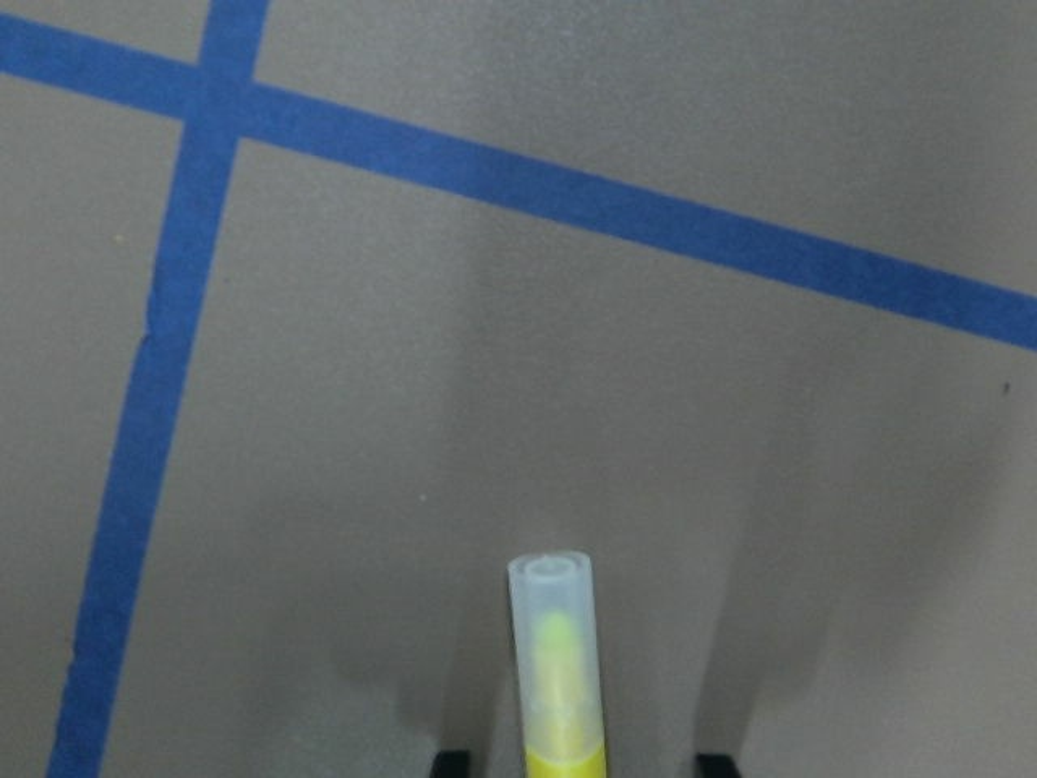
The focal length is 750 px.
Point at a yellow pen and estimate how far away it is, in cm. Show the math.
Position in the image: (553, 679)
Edge pixels: (516, 670), (598, 663)
Span in the image = √((598 - 516)² + (670 - 663)²) = 82 px
Real span ≈ 1.6 cm
Distance = focal length · real span / span in the image = 750 · 1.6 / 82 = 14.6 cm
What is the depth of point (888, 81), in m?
0.142
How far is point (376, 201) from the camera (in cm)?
14.0
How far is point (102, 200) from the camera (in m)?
0.137
